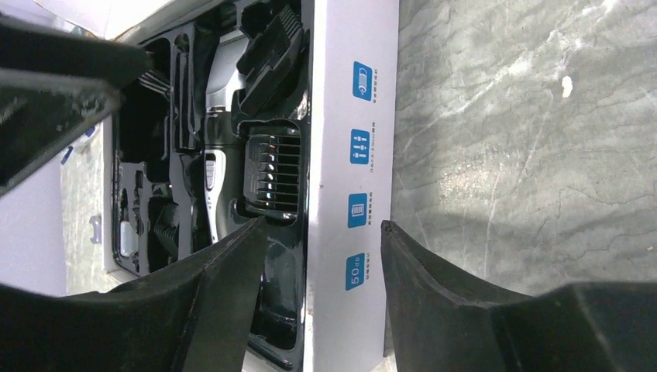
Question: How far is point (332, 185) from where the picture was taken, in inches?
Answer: 5.6 inches

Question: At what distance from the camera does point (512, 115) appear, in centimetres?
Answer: 14.4 centimetres

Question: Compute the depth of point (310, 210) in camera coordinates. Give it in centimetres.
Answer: 13.8 centimetres

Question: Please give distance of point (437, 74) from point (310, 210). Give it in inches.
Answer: 3.7 inches

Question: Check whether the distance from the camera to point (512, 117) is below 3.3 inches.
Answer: no

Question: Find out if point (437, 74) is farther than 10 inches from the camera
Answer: no

